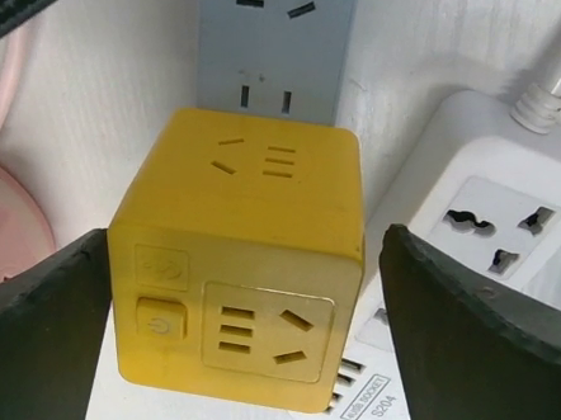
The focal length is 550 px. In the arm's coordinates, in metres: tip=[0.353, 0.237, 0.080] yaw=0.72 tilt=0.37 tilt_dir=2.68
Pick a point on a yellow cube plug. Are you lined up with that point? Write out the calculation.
Yellow cube plug: at (237, 220)
Spot straight below the gripper: (243, 238)
Offset right in the image: about 0.002 m
Offset up in the image: about 0.021 m
Image right, in the arm's axes = (cos(yaw), sin(yaw)) = (cos(0.72), sin(0.72)) = (0.752, 0.659)
Image up, in the arm's axes = (-sin(yaw), cos(yaw)) = (-0.659, 0.752)
Move = offset right * image right + offset up * image up = 0.002 * (0.752, 0.659) + 0.021 * (-0.659, 0.752) = (-0.012, 0.017) m
New position = tip + move = (0.353, 0.237) + (-0.012, 0.017) = (0.341, 0.254) m
Distance to move = sqrt((-0.012)^2 + 0.017^2) = 0.021 m
Lined up (within 0.02 m)? 0.021 >= 0.02, so no
